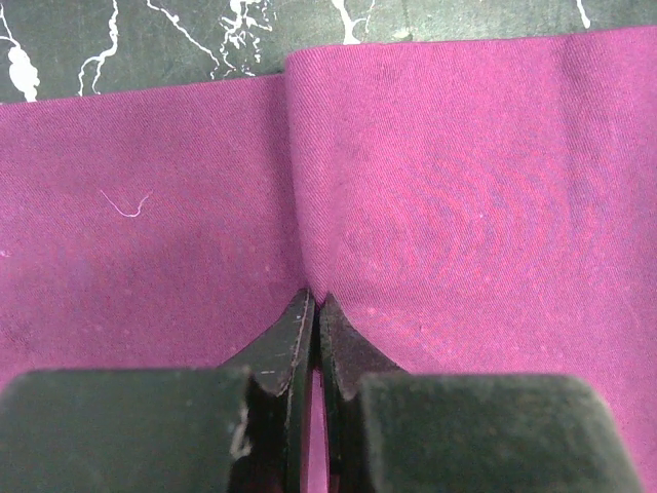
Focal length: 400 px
3D dist pixel (450, 310) to pixel (416, 418) (metres): 0.12
pixel (506, 115) depth from viewpoint (metres): 0.13
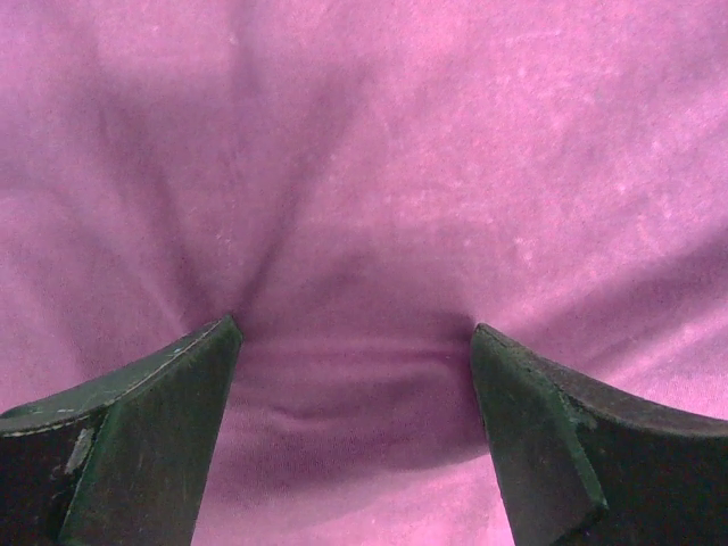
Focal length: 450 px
3D dist pixel (100, 363) to pixel (524, 274) (metres): 0.15
pixel (181, 518) depth from viewpoint (metres): 0.11
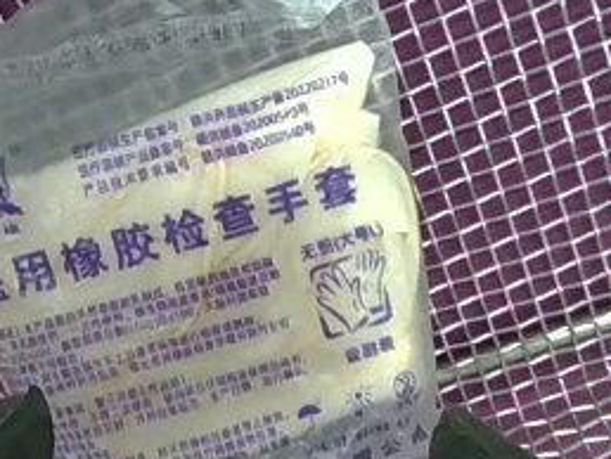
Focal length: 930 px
3D dist pixel (261, 417) to pixel (477, 100) (metres): 0.07
pixel (477, 100) depth from viewpoint (metres): 0.18
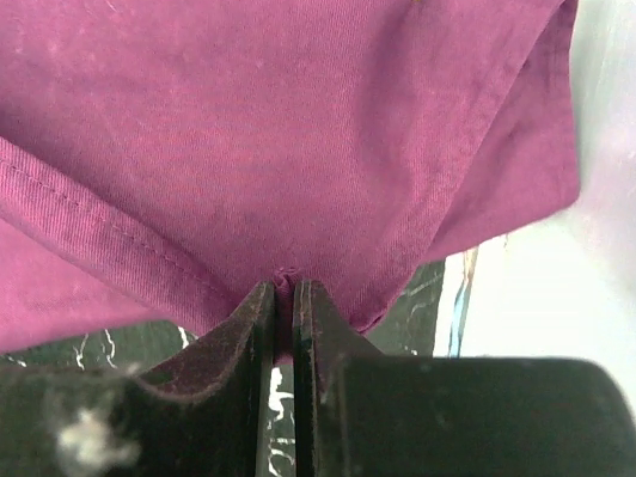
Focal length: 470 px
3D dist pixel (138, 47) to pixel (440, 300) (metres): 0.18
pixel (517, 293) depth from viewpoint (metres): 0.25
